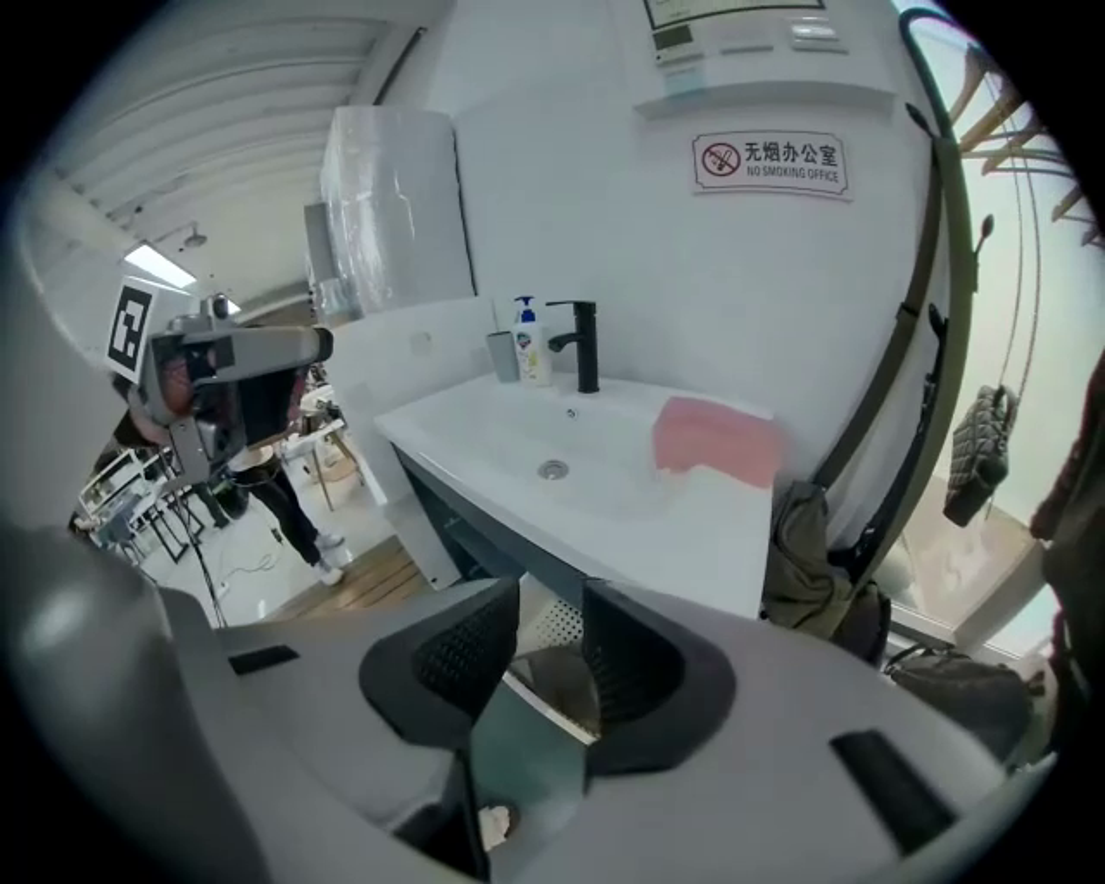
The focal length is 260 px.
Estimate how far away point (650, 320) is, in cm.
48.3
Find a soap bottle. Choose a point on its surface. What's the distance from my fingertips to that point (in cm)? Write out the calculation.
Where the fingertips would meet: pixel (535, 569), depth ~ 10.7 cm
Soap bottle: pixel (536, 363), depth ~ 58.0 cm
Forward = object depth - fingertip depth = 58.0 - 10.7 = 47.3 cm
Right of the fingertips ~ -3.0 cm
Down from the fingertips ~ -24.4 cm
Distance = sqrt(forward**2 + right**2 + down**2) = sqrt(47.3**2 + (-3.0)**2 + (-24.4)**2) = 53.3 cm
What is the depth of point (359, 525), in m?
1.591
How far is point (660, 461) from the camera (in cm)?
40.0
